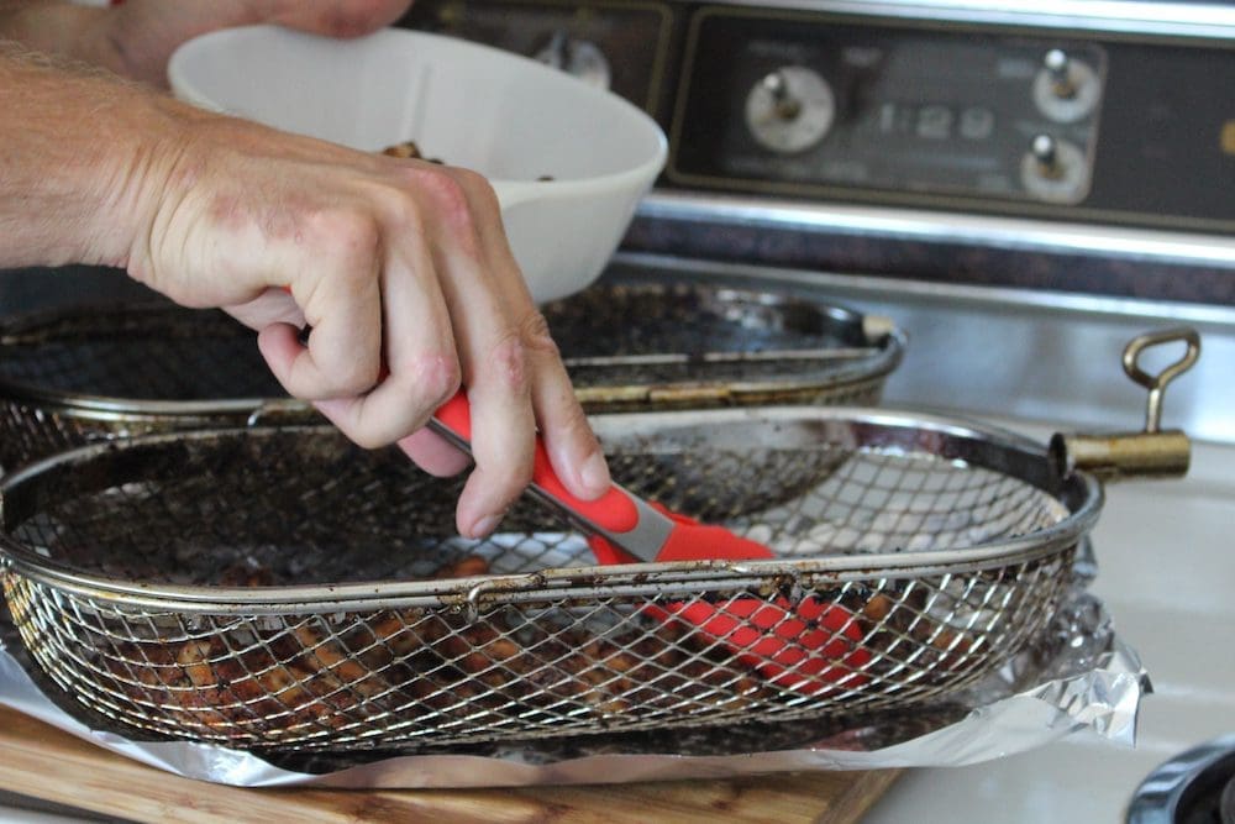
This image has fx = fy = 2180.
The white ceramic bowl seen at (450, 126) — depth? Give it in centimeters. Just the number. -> 78.0
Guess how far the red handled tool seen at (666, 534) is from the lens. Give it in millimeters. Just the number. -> 625
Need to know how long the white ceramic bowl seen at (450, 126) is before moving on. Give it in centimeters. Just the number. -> 16.6
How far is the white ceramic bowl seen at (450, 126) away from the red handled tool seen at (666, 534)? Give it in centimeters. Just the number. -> 22.0
